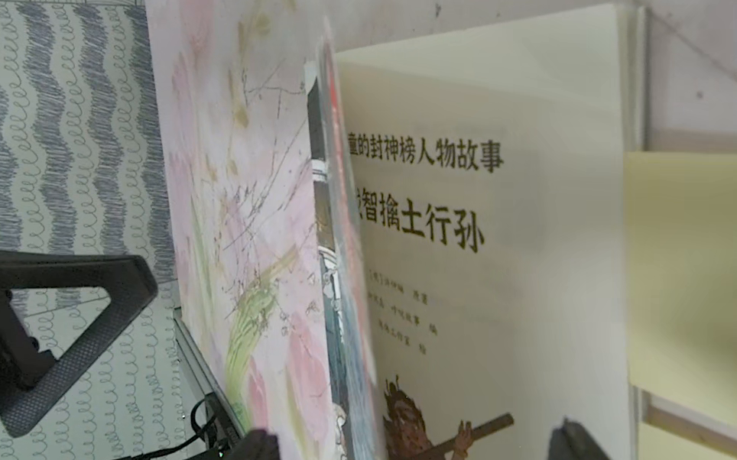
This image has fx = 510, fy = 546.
Of the yellow sticky note at pixel (735,299) and the title page at pixel (484,227), the one farther from the camera is the title page.
In this image, the depth of pixel (609,19) is roughly 0.106 m.
Looking at pixel (683,448) and pixel (299,20), the camera sits closer to pixel (683,448).
